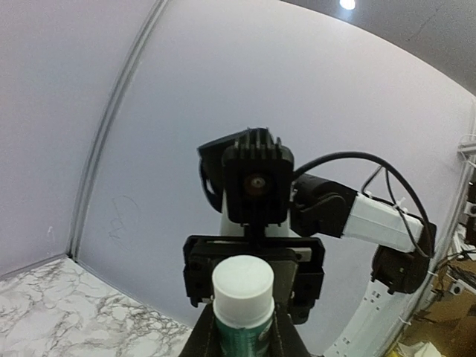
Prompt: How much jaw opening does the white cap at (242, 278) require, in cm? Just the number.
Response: 1.6

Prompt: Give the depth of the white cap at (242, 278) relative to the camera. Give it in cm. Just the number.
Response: 6.9

